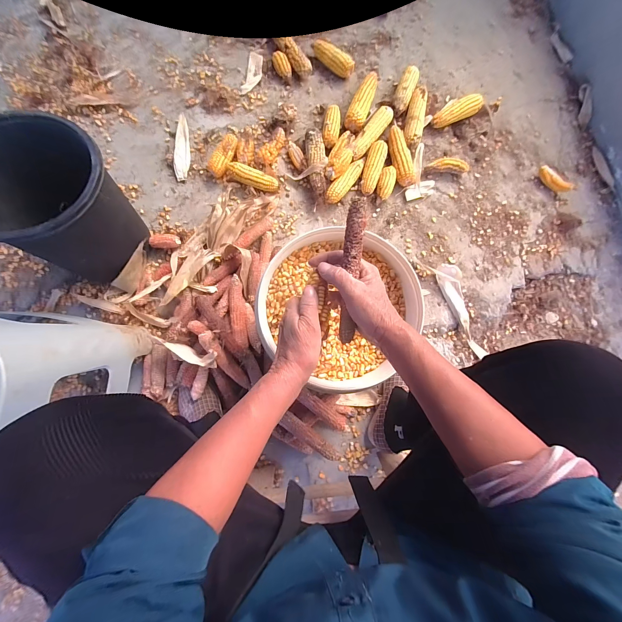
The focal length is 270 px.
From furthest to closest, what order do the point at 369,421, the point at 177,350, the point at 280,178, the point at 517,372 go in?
the point at 280,178 → the point at 369,421 → the point at 177,350 → the point at 517,372

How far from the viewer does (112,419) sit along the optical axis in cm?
25.1

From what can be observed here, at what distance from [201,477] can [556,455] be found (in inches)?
11.62

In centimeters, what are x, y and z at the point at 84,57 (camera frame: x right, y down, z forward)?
(-61.7, -69.0, 73.9)

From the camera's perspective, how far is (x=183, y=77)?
0.747m

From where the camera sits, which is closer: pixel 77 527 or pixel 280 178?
pixel 77 527

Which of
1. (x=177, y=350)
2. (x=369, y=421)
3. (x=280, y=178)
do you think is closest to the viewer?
(x=177, y=350)

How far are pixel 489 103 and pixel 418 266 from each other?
0.536m

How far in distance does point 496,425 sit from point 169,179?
83.4cm

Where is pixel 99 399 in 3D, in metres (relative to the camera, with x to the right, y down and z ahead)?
(-0.198, 0.083, 0.253)

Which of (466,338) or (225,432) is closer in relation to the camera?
(225,432)

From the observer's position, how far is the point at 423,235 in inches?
28.40

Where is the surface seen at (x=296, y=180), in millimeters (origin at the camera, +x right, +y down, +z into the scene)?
(-39, -343, 716)

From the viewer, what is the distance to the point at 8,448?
0.216 m

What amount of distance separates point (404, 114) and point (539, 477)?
2.830ft

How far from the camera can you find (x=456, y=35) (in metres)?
0.838

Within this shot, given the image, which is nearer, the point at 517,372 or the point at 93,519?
the point at 93,519

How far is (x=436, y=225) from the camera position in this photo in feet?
2.390

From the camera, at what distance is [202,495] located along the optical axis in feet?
0.733

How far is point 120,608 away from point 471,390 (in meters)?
0.308

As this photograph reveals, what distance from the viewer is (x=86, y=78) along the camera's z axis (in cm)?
72.8

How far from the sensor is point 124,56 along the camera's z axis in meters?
0.752

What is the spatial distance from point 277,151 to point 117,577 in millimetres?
804
